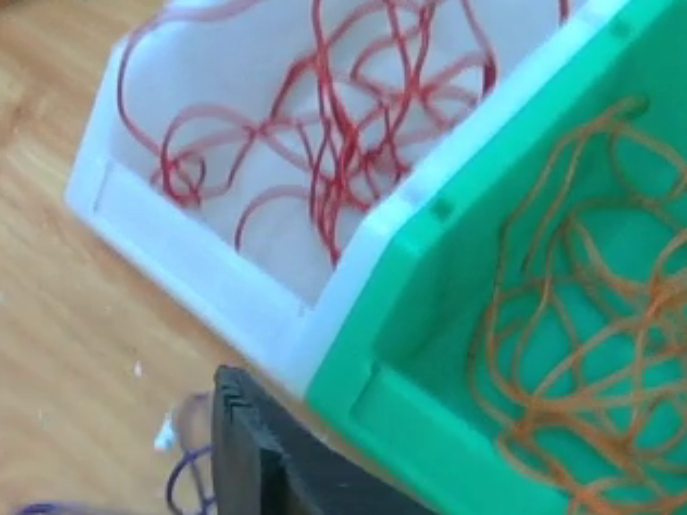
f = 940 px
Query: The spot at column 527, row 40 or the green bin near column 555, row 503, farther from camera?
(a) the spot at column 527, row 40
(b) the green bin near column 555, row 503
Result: a
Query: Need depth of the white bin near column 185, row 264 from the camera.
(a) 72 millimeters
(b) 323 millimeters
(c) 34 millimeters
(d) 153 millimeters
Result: b
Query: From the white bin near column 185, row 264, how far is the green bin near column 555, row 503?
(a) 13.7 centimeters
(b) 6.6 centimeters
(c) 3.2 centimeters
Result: a
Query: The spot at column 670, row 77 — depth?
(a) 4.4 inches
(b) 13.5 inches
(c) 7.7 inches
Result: b
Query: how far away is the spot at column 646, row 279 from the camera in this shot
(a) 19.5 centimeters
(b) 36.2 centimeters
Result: b
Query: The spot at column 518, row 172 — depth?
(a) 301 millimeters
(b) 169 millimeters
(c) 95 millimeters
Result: a
